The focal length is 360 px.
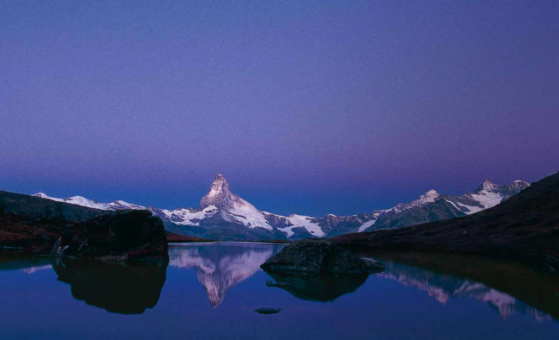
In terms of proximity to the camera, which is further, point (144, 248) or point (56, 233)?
point (56, 233)

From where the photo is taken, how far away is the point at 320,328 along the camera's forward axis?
13906mm

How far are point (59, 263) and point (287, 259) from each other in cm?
2203

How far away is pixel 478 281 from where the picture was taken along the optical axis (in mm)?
28156

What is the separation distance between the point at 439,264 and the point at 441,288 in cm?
2043

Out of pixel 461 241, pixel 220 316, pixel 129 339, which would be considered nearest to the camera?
pixel 129 339

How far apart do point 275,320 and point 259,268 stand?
21.3 m

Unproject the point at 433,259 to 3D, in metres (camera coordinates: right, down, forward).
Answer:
(21.57, 12.56, 50.22)

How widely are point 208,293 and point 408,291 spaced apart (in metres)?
12.9

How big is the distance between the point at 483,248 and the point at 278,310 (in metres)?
56.2

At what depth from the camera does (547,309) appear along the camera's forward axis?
59.5 feet

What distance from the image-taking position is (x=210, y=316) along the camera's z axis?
15.6 m

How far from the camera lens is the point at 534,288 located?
24656 millimetres

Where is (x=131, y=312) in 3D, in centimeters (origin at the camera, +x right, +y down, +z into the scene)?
(-631, 608, 1528)

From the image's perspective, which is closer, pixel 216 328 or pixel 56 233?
pixel 216 328

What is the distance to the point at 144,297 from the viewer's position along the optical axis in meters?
18.8

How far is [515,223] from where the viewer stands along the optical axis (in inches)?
2837

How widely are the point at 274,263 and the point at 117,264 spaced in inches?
604

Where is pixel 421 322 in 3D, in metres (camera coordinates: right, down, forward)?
(6.12, 6.55, 15.46)

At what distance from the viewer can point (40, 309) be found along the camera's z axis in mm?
15945

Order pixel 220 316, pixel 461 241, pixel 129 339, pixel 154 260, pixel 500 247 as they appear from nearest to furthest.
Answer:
1. pixel 129 339
2. pixel 220 316
3. pixel 154 260
4. pixel 500 247
5. pixel 461 241

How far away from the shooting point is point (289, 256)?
1375 inches

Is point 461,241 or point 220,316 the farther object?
point 461,241
